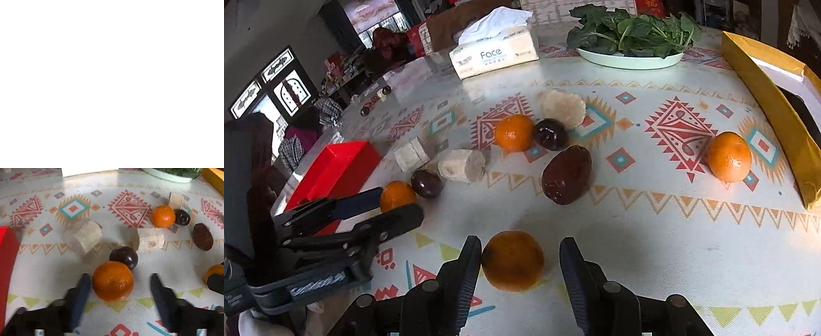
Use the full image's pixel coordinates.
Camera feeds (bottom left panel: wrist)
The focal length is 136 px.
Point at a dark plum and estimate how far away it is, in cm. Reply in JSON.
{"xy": [123, 257], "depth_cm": 12.9}
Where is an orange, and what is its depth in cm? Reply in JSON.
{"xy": [112, 284], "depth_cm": 10.4}
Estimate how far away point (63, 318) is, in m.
0.065
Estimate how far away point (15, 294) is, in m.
0.111
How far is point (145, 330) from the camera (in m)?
0.106
